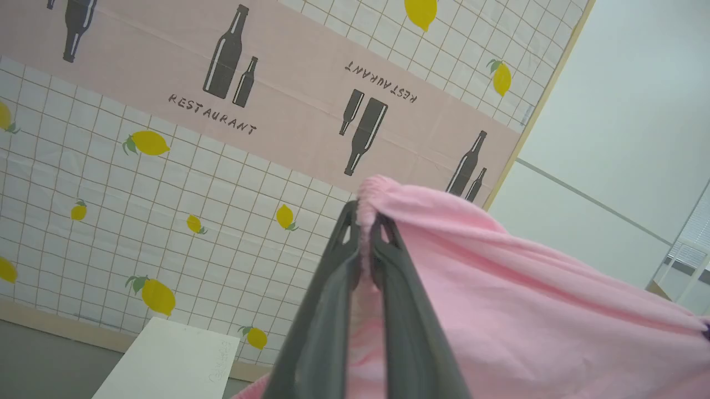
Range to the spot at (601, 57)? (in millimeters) 718 mm.
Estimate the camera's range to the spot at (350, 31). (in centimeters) 57.2 cm.
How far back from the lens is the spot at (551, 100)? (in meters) 0.826 m.
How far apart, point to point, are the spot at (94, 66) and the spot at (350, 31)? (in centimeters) 51.2 cm.
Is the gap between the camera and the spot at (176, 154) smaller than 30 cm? No.
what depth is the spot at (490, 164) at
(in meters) 0.712 m.
